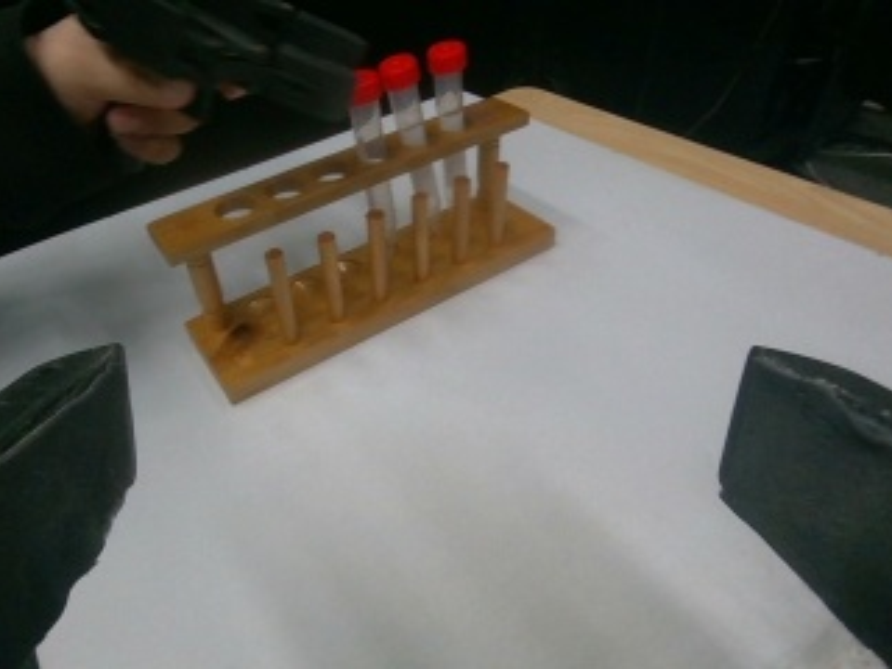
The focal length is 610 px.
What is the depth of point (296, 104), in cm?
27.9
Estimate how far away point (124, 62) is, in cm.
27.8
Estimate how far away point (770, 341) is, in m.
0.330
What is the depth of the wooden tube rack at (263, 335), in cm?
36.2
